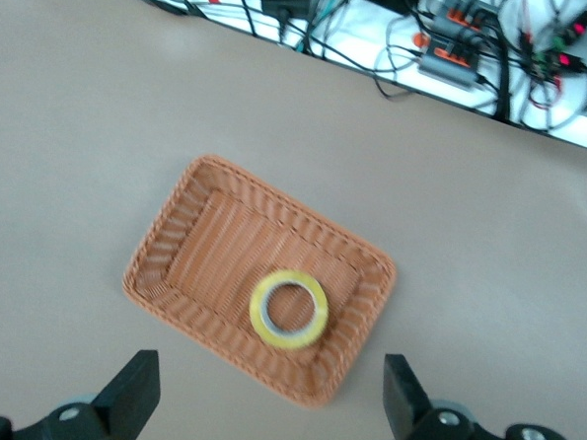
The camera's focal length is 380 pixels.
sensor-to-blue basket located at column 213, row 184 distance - Not in view
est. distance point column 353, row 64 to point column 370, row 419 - 56.8 centimeters
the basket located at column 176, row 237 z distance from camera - 59.7 centimeters
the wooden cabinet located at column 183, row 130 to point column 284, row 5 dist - Not found
